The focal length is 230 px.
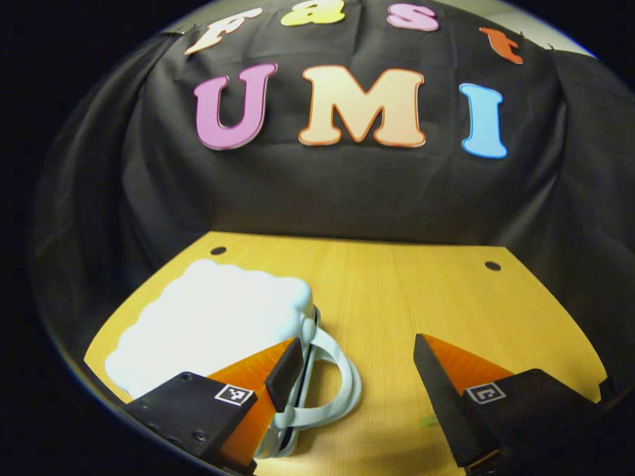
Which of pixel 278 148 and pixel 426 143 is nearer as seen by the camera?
pixel 426 143

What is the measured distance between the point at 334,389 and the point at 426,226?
0.56m

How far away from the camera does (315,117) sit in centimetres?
51.5

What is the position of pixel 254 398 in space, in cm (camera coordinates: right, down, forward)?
(-3.2, 7.6, 6.9)

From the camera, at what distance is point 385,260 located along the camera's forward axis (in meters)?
0.58

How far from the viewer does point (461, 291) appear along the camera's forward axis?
42.5cm

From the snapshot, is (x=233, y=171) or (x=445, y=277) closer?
(x=445, y=277)

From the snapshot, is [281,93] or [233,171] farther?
[233,171]

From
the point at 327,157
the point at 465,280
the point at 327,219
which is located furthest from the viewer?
the point at 327,219

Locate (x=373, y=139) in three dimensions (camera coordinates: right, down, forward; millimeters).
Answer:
(135, -296, 518)

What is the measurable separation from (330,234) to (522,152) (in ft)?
2.31

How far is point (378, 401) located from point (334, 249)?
481 millimetres

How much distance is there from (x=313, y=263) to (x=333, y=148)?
0.35 m

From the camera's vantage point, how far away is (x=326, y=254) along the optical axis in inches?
24.82

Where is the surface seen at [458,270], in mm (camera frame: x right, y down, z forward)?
(376, 98, 509)

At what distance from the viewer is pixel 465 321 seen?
1.113 ft

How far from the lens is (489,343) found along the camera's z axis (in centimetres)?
27.1

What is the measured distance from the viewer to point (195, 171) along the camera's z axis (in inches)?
25.98

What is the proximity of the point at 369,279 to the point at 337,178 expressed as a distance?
0.32 m

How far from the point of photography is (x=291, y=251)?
654mm

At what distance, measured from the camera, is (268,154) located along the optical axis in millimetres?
591

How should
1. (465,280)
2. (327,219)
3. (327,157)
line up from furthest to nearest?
1. (327,219)
2. (327,157)
3. (465,280)

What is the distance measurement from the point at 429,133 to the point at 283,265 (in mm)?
563
